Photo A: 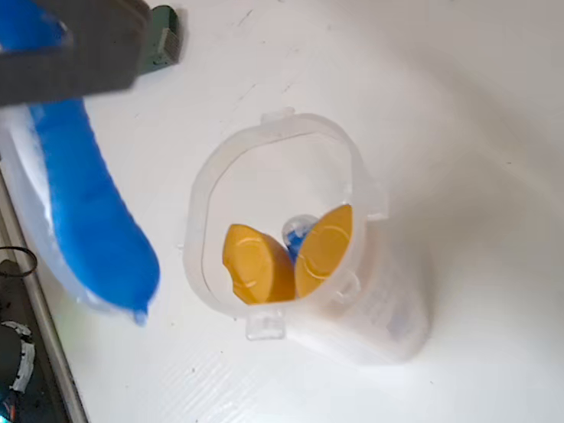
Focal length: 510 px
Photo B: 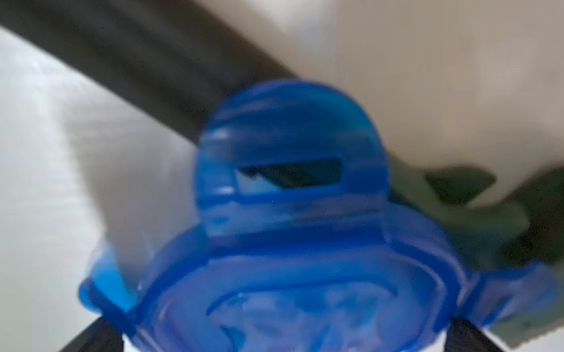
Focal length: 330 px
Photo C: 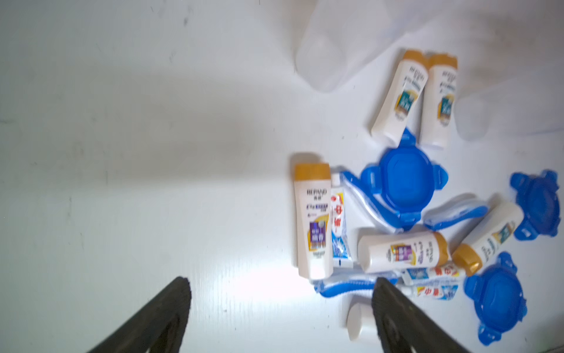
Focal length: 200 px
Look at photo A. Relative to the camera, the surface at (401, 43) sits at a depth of 14 inches.
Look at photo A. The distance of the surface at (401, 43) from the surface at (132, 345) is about 11 inches.
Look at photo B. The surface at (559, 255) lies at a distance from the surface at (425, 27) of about 3 inches.
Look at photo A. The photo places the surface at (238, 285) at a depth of 8 inches.
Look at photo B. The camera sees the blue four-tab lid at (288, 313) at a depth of 3 inches.
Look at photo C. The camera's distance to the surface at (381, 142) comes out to 10 inches.
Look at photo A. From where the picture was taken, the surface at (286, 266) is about 9 inches away.
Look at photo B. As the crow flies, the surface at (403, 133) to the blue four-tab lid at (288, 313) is 2 inches.
